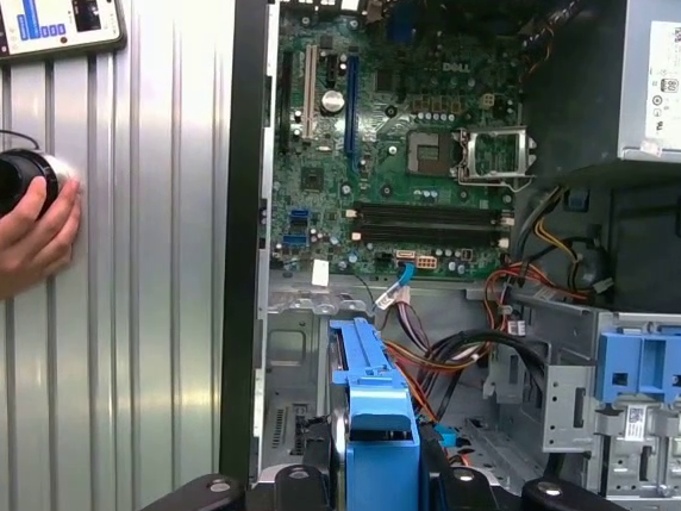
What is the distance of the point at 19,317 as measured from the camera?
44.6cm

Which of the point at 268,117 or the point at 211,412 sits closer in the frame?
the point at 268,117

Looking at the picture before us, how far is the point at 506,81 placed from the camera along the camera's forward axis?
45.7cm

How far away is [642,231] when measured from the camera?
0.431 meters

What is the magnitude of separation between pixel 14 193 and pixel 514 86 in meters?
0.467

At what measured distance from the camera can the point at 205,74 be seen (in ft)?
1.490

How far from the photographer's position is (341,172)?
17.65 inches

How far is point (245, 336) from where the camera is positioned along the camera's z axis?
29.0cm

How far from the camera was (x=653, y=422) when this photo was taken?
0.325m

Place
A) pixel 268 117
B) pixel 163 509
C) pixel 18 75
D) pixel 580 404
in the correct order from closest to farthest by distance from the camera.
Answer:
pixel 163 509 < pixel 268 117 < pixel 580 404 < pixel 18 75

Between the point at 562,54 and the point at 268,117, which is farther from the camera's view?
the point at 562,54

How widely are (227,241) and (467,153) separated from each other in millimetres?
264

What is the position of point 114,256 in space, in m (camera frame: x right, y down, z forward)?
(-0.220, 0.001, 0.455)

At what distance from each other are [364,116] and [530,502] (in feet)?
1.292

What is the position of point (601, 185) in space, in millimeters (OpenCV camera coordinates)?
(245, -66, 443)

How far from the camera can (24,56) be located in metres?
0.432

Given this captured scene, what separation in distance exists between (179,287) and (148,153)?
0.437 feet

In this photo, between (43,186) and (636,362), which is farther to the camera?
(43,186)

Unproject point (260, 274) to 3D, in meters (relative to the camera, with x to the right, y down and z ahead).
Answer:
(-0.051, 0.012, 0.296)

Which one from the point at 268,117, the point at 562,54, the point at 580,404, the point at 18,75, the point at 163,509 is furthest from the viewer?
the point at 18,75

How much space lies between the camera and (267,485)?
0.364 feet

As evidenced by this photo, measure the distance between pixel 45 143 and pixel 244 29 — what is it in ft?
0.913

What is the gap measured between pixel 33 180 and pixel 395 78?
1.117 feet
